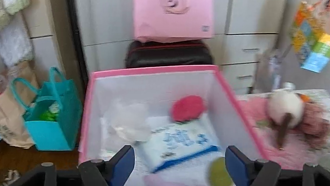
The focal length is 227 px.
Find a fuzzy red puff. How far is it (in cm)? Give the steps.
Pixel: (187, 107)
Edge pixels: (170, 112), (205, 104)
Span in the image = sqrt((205 - 170)^2 + (112 - 104)^2) = 36 px
Real span ≈ 6.2 cm
Distance = focal length * real span / span in the image = 227 * 6.2 / 36 = 39.1 cm
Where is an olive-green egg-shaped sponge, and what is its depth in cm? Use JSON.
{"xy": [219, 176], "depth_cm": 31.2}
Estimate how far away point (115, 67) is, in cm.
107.1
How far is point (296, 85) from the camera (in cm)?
108.1
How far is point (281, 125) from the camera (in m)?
0.37
